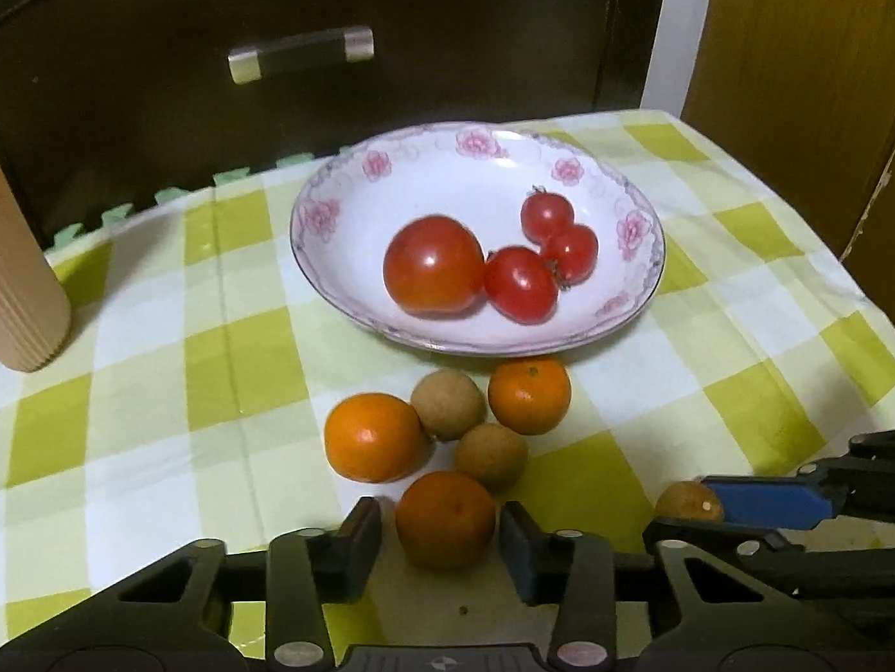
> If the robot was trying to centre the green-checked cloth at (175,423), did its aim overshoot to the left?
No
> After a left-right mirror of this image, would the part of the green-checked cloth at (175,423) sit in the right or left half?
Right
